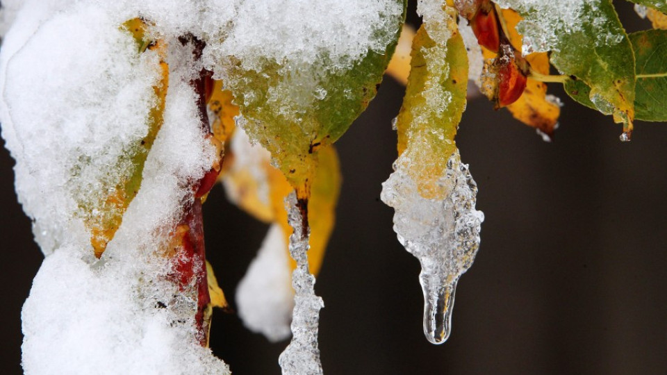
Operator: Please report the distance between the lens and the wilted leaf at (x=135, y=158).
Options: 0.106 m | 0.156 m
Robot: 0.156 m
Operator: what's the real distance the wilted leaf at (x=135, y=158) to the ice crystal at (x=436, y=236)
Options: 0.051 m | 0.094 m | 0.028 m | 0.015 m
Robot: 0.051 m
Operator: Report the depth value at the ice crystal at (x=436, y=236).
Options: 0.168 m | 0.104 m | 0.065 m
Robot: 0.168 m
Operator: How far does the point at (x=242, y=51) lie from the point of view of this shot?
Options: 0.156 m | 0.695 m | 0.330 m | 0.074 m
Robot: 0.156 m
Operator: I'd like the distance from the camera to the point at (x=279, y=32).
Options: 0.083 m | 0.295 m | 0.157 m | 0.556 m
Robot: 0.157 m
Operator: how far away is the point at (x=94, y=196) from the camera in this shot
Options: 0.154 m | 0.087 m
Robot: 0.154 m
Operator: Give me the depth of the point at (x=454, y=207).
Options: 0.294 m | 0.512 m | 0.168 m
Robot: 0.168 m
